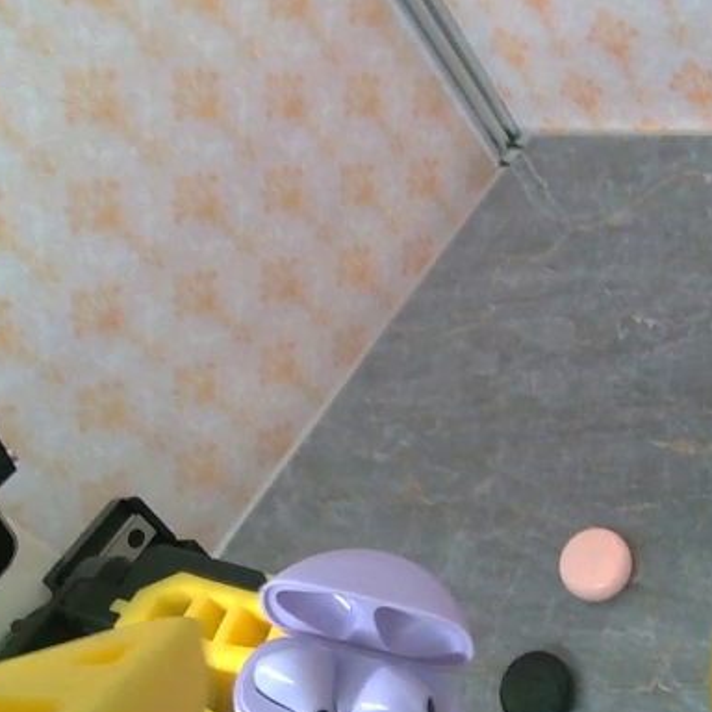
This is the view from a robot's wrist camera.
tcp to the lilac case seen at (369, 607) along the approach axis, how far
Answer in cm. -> ~4.7 cm
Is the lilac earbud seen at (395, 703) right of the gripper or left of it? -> left
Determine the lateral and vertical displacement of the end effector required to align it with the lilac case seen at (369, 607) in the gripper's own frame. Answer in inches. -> left: 0.7 in / down: 1.5 in
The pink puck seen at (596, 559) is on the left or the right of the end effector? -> right
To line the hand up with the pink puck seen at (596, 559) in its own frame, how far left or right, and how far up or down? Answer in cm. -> right: 9.1 cm / down: 24.6 cm
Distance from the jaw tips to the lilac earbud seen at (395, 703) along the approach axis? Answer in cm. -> ~3.2 cm
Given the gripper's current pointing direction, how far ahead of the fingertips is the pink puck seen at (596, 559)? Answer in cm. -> ~31.1 cm
